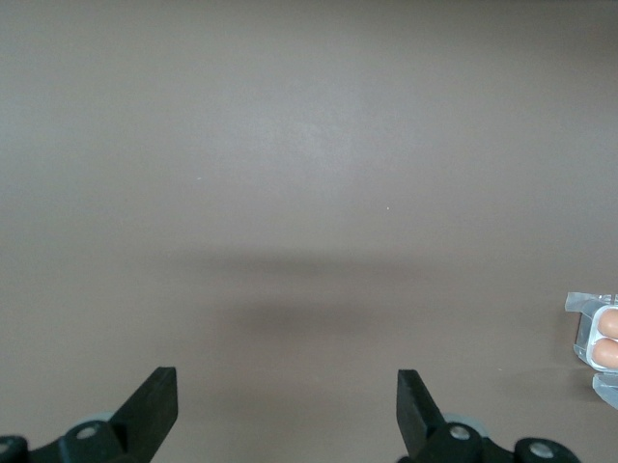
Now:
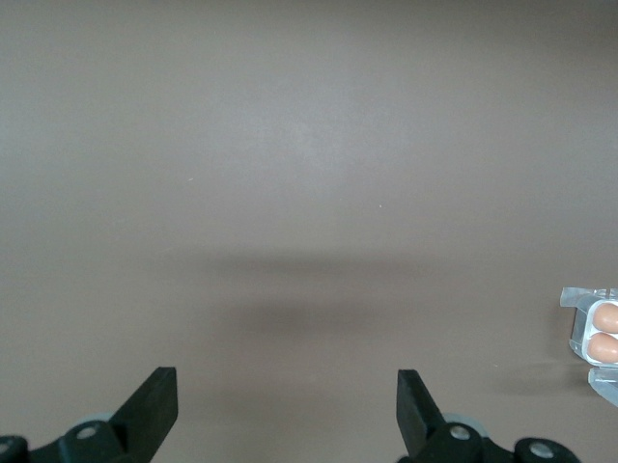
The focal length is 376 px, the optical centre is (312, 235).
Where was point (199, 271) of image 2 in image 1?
[205, 270]
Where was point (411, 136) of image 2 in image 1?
[420, 139]
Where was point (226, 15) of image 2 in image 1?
[237, 16]
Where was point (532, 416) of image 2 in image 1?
[535, 420]
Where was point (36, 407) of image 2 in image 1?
[40, 404]
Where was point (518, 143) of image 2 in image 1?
[525, 147]
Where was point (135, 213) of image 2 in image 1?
[143, 211]
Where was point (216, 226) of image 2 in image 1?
[224, 225]
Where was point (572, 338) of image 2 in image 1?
[576, 343]
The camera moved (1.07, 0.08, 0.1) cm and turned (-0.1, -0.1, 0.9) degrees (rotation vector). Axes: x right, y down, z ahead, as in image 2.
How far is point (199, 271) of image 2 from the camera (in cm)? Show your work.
Match in image 1: (205, 270)
Lens distortion: small
Corrected for the turn = (205, 270) rotated by (0.1, 0.1, -0.9) degrees = (206, 271)
Shift in x = 206 - 199 = 7 px, too small to triangulate
Estimated depth ≈ 55.0 cm
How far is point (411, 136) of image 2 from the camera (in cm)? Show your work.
Match in image 1: (420, 139)
Lens distortion: small
Corrected for the turn = (420, 139) rotated by (0.1, 0.1, -0.9) degrees = (419, 137)
Shift in x = 419 - 411 = 8 px, too small to triangulate
Estimated depth ≈ 52.9 cm
